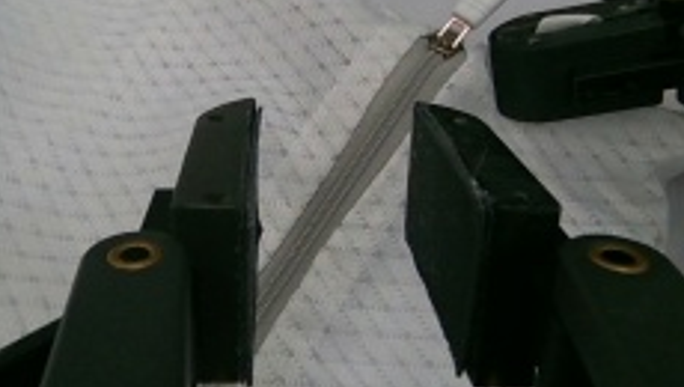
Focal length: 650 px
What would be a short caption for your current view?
Open gripper over a grey zipper

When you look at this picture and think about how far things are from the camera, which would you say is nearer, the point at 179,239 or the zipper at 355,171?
The point at 179,239.

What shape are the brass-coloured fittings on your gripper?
Round rings

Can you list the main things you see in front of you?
Two dark gripper fingers, a zipper, pale patterned material and another dark device

